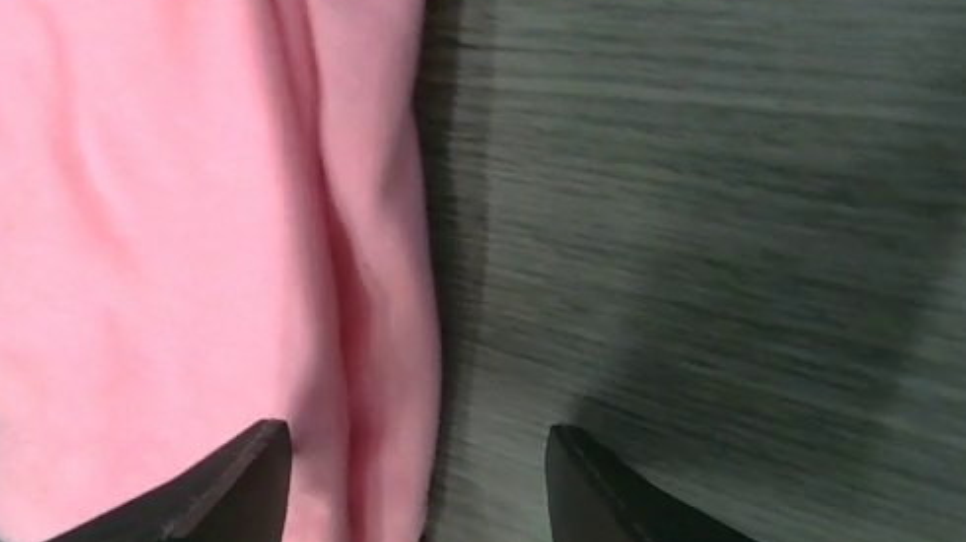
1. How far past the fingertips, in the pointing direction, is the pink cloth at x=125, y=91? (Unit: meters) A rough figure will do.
0.05 m.
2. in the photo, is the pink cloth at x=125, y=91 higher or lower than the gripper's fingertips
Higher.
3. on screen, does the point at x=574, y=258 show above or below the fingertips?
Above.
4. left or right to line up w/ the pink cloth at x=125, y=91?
Left.
